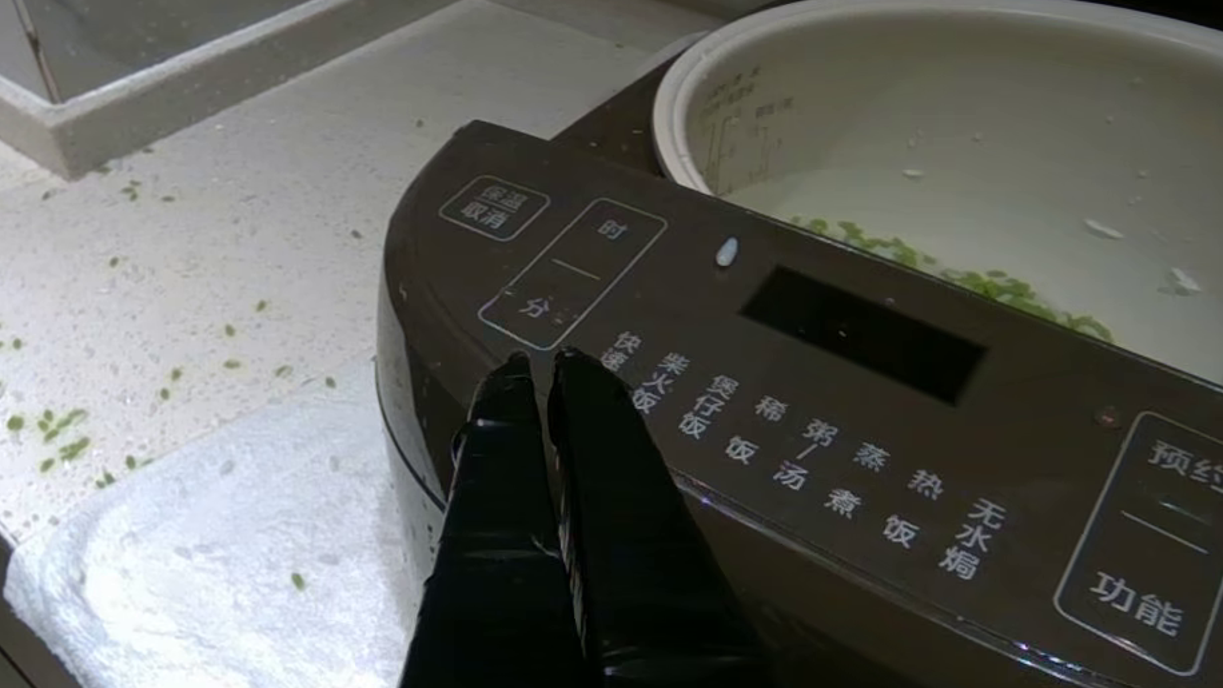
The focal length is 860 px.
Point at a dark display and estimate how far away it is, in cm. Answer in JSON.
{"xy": [864, 337], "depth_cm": 16.4}
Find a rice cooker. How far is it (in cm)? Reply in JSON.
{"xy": [831, 469], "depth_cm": 14.6}
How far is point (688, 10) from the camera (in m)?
0.675
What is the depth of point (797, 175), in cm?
37.2
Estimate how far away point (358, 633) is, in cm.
33.7
